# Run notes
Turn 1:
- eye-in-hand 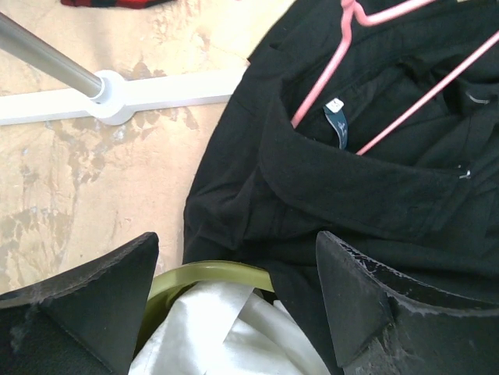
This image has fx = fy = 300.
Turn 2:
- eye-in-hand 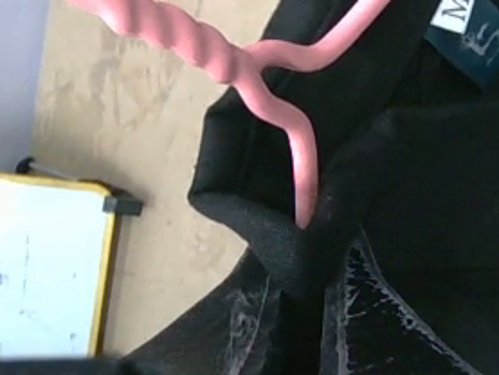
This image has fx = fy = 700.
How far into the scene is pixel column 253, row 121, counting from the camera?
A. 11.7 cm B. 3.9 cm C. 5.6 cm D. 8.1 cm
A
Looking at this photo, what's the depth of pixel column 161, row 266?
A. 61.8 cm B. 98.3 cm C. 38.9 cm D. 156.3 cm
A
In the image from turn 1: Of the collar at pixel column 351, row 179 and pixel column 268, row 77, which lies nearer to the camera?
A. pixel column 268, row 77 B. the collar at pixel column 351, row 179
B
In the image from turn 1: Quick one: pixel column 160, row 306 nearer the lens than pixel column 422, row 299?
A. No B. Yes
A
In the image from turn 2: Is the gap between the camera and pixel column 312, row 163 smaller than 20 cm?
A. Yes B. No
A
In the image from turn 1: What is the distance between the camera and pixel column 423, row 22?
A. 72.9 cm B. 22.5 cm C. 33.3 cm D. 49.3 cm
B
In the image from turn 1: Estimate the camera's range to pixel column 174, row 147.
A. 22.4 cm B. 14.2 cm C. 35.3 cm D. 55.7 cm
C
